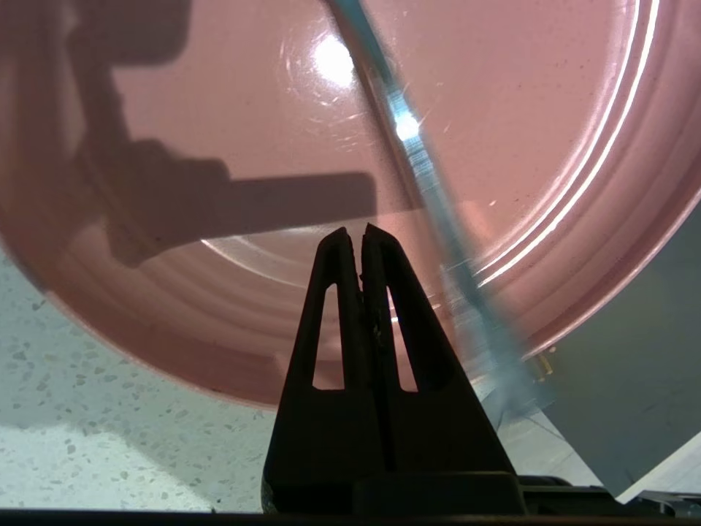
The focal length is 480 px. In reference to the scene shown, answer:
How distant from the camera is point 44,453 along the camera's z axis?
16.6cm

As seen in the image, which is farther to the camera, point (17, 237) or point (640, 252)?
point (640, 252)

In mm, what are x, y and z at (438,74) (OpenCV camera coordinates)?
(24, -54, 139)

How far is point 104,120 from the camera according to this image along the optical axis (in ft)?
0.385

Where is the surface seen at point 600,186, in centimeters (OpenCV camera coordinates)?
(7.9, -2.4, 16.0)

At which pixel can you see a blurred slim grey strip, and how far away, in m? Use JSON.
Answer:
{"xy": [420, 168], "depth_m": 0.150}

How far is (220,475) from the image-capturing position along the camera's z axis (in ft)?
0.631

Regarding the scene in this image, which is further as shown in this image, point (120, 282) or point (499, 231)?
point (499, 231)

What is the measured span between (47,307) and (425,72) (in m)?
0.135

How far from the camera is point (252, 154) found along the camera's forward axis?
13.4 cm

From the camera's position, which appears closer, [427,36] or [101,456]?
[427,36]

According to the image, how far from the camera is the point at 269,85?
128 millimetres

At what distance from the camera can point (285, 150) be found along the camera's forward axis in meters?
0.137

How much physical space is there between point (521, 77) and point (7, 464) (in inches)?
8.62

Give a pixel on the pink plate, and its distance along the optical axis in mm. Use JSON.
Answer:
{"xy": [208, 110], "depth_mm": 126}

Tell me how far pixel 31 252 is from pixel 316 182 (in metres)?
0.078

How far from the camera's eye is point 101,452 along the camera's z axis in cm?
17.2

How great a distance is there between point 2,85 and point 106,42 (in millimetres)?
25

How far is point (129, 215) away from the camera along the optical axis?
128 millimetres
